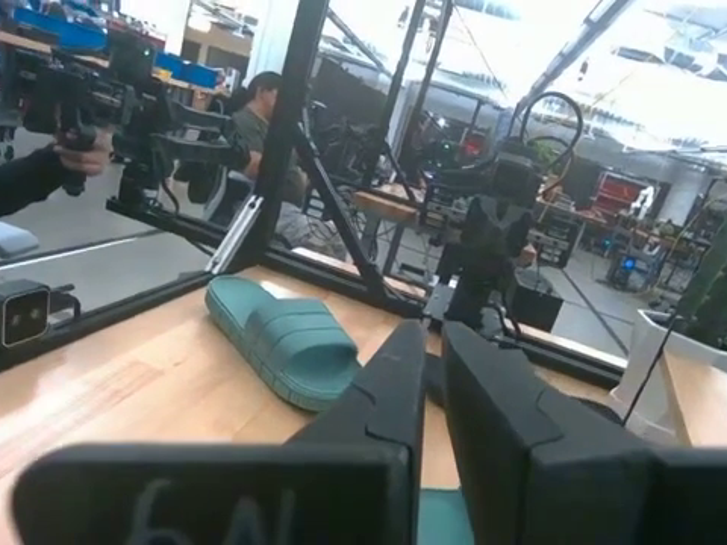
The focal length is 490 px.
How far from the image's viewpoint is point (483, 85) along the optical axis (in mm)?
4288

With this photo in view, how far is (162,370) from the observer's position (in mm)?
462

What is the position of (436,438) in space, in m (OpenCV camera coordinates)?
(0.071, 0.160, 0.476)

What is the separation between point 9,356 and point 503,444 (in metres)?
0.460

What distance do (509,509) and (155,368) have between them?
0.451 meters

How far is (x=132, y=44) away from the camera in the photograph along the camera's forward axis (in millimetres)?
759

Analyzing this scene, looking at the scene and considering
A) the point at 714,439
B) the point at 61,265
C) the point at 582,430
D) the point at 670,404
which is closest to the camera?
the point at 582,430

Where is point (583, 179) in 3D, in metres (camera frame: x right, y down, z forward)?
(1.902, -0.804, 4.189)

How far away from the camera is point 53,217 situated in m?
3.342

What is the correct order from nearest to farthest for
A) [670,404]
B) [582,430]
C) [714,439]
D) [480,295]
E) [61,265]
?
[582,430], [714,439], [670,404], [480,295], [61,265]

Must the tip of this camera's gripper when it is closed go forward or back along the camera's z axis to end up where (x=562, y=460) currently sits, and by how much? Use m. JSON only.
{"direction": "back", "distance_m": 0.054}

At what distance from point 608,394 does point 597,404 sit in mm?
148

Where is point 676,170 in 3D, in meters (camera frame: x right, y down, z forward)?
(2.588, -0.846, 3.980)

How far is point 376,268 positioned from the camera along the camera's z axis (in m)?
0.803

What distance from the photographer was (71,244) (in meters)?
2.970

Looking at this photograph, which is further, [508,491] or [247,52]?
[247,52]

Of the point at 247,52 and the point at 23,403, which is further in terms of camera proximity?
the point at 247,52

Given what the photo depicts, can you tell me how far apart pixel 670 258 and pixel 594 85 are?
159.6 centimetres

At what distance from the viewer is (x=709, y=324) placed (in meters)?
0.578

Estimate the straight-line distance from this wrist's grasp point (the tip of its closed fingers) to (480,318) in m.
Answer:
0.660

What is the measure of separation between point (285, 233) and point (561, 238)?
479mm

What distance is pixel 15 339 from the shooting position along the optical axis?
16.05 inches

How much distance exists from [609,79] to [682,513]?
4.693 m

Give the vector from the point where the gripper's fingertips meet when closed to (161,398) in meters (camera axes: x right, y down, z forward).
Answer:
(-0.184, 0.089, 0.314)

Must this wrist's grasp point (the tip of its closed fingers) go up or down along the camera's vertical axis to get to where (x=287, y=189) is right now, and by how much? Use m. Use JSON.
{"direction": "up", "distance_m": 0.154}

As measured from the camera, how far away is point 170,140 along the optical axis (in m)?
0.845

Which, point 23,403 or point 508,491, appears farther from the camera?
point 23,403
